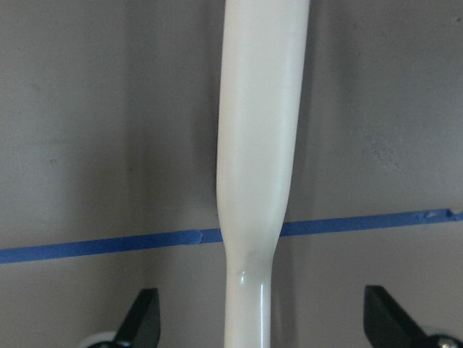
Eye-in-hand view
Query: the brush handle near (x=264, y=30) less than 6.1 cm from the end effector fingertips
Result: nope
